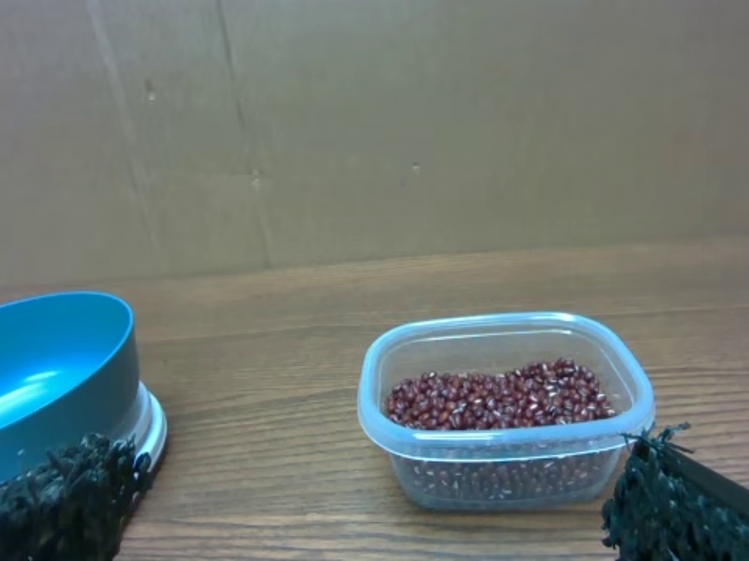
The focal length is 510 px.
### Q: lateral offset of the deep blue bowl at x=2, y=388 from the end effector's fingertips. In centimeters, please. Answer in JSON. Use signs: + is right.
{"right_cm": -27.8}

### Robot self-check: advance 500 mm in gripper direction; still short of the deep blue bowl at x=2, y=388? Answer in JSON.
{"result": false}

